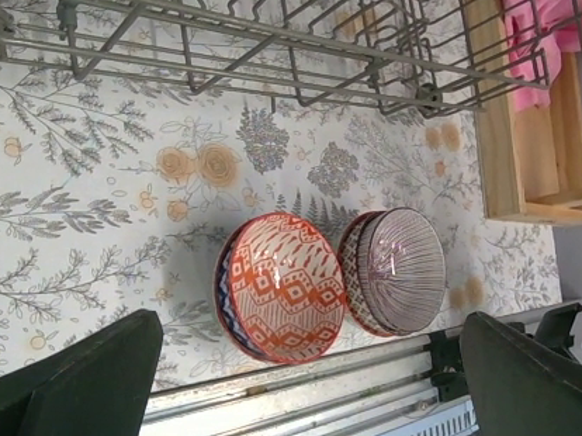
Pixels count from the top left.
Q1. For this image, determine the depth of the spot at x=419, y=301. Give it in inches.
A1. Approximately 20.3 in

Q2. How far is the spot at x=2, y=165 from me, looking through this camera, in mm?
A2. Approximately 383 mm

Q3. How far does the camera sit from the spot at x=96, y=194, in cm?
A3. Approximately 41.8 cm

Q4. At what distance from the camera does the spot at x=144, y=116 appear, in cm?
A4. Approximately 45.3 cm

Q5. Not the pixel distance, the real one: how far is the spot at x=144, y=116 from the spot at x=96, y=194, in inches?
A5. Approximately 3.1 in

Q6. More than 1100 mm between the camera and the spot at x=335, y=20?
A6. No

